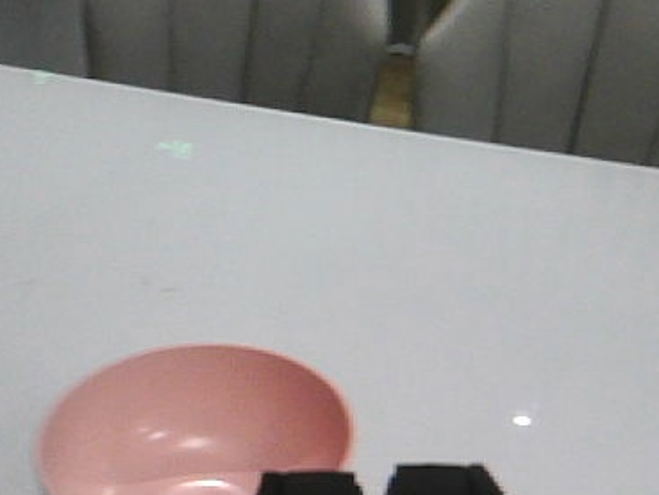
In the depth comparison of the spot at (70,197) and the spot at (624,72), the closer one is the spot at (70,197).
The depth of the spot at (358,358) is 0.538 m.
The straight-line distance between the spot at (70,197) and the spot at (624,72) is 0.860 m.
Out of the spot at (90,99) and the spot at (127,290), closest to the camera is the spot at (127,290).
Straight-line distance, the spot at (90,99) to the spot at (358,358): 0.528 m.
